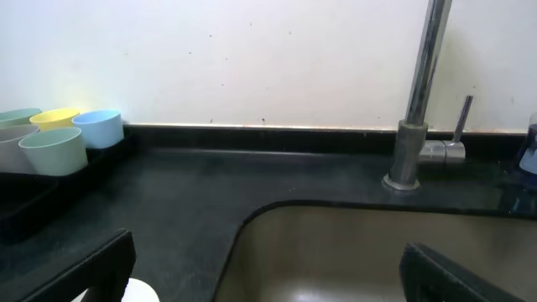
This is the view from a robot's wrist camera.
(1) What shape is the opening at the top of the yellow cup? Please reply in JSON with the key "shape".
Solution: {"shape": "round"}
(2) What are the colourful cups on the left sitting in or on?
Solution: The cups are sitting in a black tray on the dark countertop.
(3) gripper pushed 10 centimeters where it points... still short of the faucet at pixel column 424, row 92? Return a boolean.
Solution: True
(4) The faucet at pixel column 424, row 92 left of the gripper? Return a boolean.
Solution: False
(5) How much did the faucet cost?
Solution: Can't tell from the photo.
